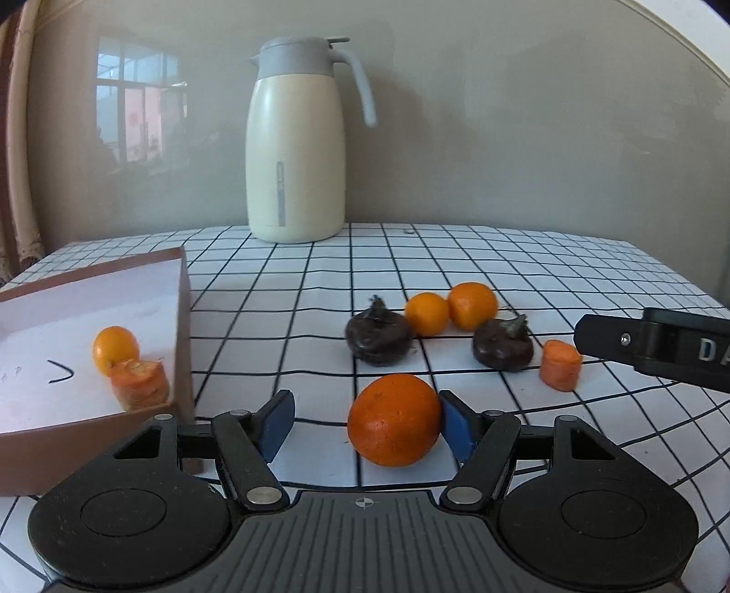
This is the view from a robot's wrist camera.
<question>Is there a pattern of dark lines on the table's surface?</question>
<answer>Yes, dark lines form a grid across the white table.</answer>
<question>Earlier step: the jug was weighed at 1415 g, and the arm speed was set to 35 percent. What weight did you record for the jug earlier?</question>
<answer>The jug was recorded at 1415 g.</answer>
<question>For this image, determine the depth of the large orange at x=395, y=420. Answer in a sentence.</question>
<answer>The large orange at x=395, y=420 lies at roughly 4.7in from the camera.</answer>
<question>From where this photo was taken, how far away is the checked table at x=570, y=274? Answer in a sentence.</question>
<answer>The depth of the checked table at x=570, y=274 is 14.4in.</answer>
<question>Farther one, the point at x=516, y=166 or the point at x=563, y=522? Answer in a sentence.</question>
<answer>Between the point at x=516, y=166 and the point at x=563, y=522, the greater distance from the camera belongs to the point at x=516, y=166.</answer>
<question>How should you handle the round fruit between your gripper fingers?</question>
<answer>Grip gently to avoid bruising it</answer>
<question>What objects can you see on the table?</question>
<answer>Jug, tray, orange fruits, dark purple fruits, orange chunks</answer>
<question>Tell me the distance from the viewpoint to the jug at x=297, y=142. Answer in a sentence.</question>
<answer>From where the picture was taken, the jug at x=297, y=142 is about 14.1in away.</answer>
